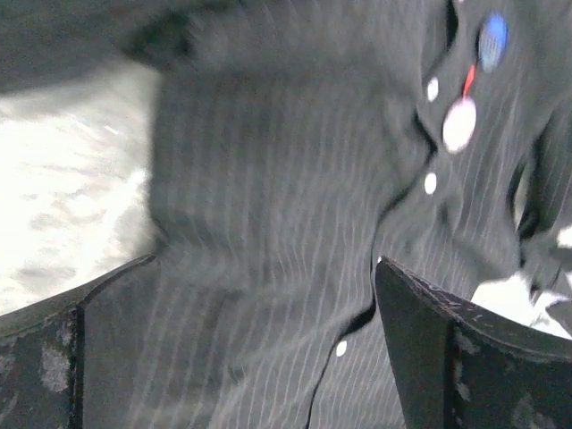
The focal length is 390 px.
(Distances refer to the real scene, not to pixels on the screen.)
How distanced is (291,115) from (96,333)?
0.177 metres

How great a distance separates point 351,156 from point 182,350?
177mm

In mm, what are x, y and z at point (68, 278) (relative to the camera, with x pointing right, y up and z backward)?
(-114, -34, -200)

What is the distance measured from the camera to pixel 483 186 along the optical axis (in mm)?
399

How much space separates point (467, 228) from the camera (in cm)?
41.0

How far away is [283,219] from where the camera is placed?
0.867 ft

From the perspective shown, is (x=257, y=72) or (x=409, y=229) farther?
(x=409, y=229)

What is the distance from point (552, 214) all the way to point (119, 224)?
1.705 feet

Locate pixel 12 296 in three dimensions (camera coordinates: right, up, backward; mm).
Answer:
(-135, -40, -187)

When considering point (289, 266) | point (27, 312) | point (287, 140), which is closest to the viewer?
point (27, 312)

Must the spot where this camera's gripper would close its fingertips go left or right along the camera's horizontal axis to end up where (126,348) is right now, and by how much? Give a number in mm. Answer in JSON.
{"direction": "left", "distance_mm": 41}

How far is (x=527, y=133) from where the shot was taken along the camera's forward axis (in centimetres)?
42.5

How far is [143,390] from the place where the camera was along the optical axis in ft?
0.767

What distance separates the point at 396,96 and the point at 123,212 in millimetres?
207

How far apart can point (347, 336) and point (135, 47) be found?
11.07 inches

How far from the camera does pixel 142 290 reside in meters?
0.133

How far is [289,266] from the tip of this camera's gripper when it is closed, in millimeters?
134

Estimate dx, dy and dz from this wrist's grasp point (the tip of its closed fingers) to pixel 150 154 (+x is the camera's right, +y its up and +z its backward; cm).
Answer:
(-6.4, 5.0, -5.5)

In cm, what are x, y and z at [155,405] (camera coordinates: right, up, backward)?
(-8.2, -12.0, -24.0)

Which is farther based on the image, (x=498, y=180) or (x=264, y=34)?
(x=498, y=180)

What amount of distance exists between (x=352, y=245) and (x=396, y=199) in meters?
0.057

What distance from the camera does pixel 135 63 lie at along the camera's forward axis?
18.6 centimetres

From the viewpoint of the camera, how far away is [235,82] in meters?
0.208

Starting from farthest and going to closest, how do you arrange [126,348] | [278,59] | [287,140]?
[287,140] > [278,59] > [126,348]

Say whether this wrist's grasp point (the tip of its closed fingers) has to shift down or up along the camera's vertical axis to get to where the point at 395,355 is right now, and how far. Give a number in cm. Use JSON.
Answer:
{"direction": "down", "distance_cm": 2.7}

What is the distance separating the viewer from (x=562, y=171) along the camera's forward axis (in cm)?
45.5

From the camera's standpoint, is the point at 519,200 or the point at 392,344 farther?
the point at 519,200
